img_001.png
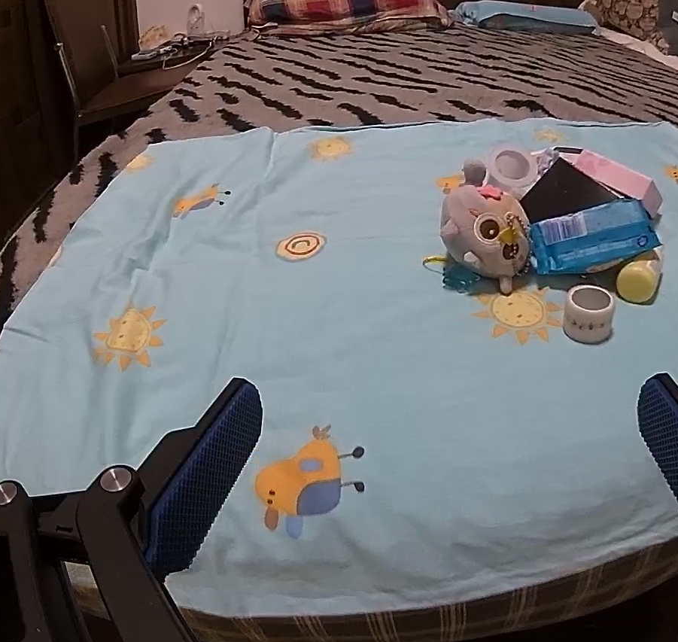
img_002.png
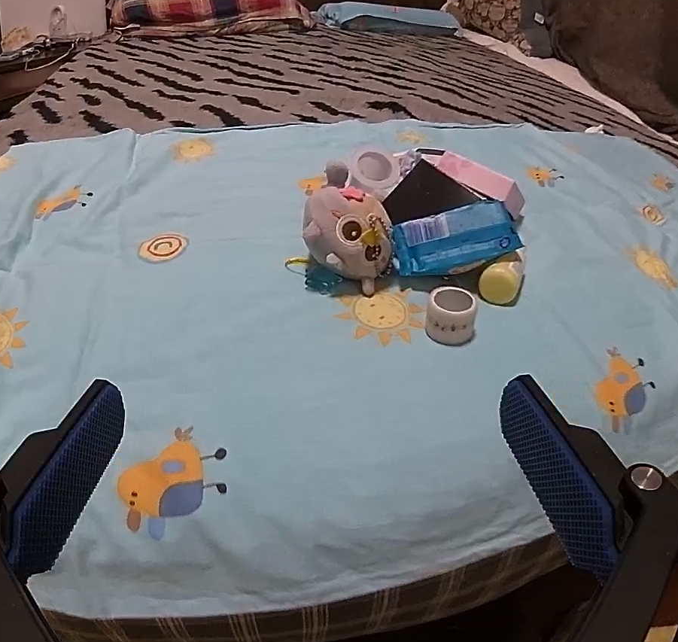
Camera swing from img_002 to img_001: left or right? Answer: left
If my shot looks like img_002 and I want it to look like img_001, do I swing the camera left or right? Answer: left
